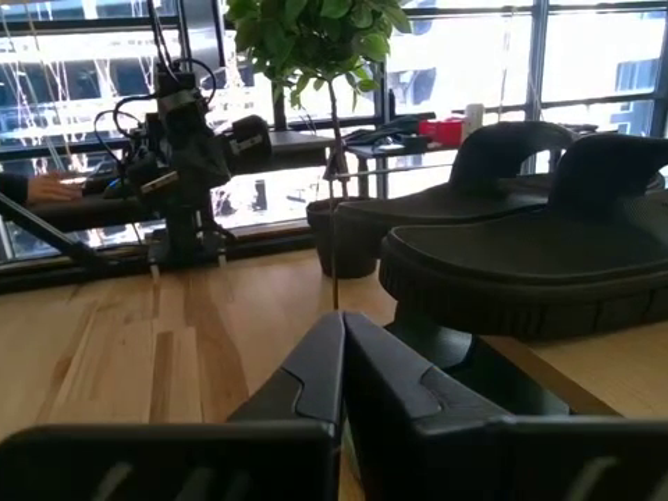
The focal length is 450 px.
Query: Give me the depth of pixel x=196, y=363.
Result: 0.461 m
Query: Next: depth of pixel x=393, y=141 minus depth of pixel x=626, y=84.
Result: -1.799 m
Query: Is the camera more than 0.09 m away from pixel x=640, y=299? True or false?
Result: true
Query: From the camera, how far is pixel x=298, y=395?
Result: 0.065 m
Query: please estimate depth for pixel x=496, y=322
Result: 0.180 m
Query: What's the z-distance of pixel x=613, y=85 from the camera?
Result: 4.246 m
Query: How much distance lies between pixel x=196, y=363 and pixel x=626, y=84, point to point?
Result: 5.004 m
